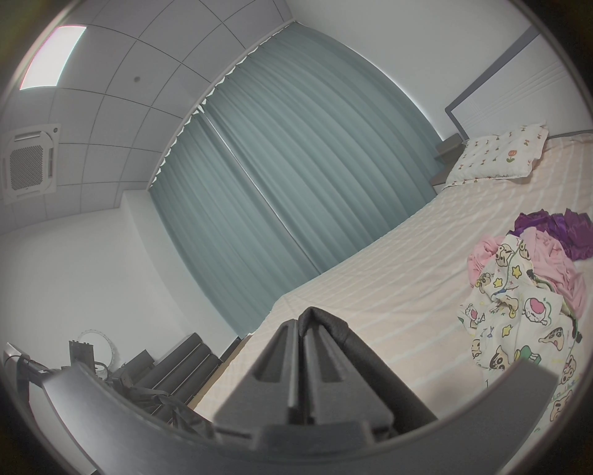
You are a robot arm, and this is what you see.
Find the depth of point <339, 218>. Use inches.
about 55.7in
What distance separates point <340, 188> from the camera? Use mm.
about 1356mm
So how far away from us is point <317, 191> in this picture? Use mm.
about 1415mm
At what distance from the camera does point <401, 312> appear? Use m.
about 0.373m
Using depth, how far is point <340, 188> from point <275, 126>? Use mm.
about 879mm
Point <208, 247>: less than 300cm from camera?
yes
